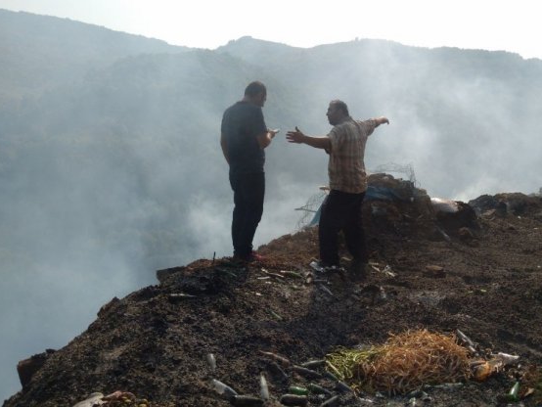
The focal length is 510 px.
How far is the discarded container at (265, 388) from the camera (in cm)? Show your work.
Opposite edges: (260, 374), (266, 400)
Real span ≈ 15.7 cm
Apparent span = √((266 − 260)² + (400 − 374)²) = 27 px
Depth = focal length × real span / apparent span = 510 × 15.7 / 27 = 296.6 cm
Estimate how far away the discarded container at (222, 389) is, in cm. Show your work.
Opposite edges: (211, 381), (237, 395)
Real span ≈ 16.9 cm
Apparent span = √((237 − 211)² + (395 − 381)²) = 30 px
Depth = focal length × real span / apparent span = 510 × 16.9 / 30 = 287.3 cm
